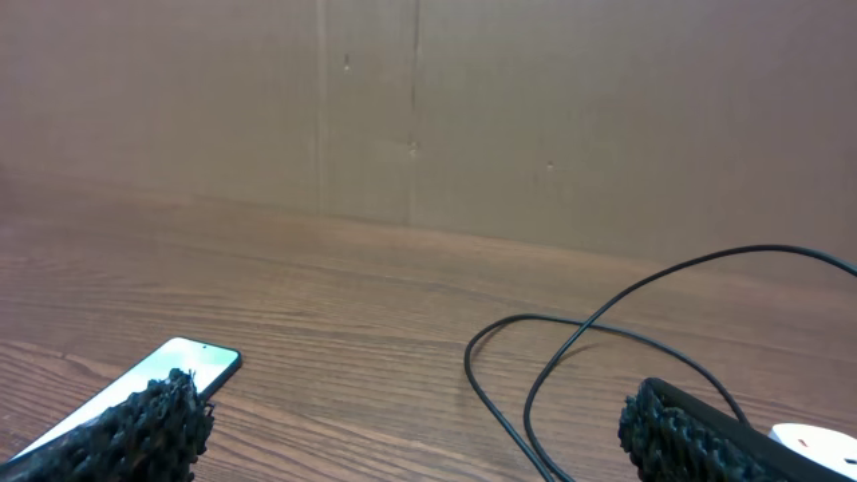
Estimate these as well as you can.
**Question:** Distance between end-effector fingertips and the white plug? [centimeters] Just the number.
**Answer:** 34.7

